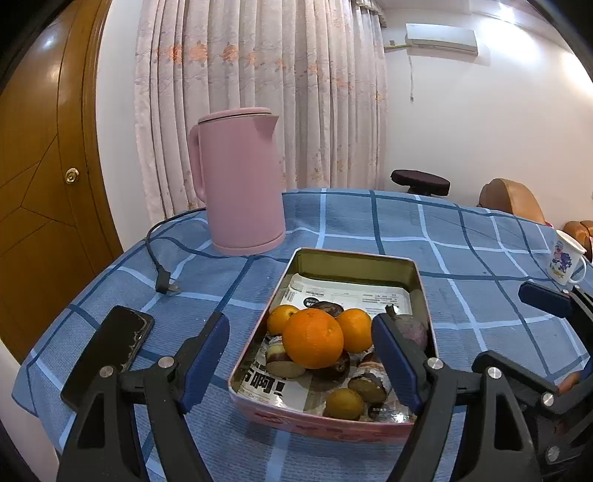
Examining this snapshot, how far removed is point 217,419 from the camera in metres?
0.141

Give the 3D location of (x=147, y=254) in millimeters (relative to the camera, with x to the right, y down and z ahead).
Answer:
(-250, -2, 318)

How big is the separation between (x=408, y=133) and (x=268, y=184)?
2.565 metres

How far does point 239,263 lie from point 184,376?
11.20 inches

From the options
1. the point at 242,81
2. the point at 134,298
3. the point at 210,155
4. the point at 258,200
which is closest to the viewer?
the point at 134,298

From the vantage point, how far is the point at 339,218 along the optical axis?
43.8cm

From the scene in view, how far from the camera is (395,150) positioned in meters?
2.307

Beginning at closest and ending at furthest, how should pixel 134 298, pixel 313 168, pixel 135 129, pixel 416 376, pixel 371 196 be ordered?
1. pixel 416 376
2. pixel 134 298
3. pixel 371 196
4. pixel 135 129
5. pixel 313 168

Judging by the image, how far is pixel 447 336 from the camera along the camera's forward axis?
0.204 m

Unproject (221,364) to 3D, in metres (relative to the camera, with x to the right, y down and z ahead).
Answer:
(-0.073, 0.103, 0.188)

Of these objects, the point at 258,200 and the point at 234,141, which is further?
the point at 258,200

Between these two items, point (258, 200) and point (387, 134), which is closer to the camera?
point (258, 200)

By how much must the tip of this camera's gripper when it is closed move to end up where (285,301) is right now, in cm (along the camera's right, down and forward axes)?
(-1.5, 1.8, 12.5)

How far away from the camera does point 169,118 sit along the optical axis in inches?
25.41

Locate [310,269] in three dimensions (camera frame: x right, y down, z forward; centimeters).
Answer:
(1.5, 1.8, 29.9)

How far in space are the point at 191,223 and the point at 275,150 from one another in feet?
0.755

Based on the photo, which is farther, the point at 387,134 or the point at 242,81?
the point at 387,134

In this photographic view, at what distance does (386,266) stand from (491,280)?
214mm

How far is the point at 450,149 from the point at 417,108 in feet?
1.946

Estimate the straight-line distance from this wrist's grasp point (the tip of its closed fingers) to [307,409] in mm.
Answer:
91

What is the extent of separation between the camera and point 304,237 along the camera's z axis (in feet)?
1.312

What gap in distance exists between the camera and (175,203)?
0.818 metres

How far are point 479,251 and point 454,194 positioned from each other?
2379mm

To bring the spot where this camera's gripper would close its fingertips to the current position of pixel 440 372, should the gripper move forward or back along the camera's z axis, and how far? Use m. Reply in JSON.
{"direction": "back", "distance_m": 0.068}

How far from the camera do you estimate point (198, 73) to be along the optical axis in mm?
655

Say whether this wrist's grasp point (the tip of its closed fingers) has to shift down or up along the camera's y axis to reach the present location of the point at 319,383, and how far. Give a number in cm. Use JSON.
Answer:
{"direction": "down", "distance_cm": 7.5}

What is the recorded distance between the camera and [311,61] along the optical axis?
102.5 centimetres
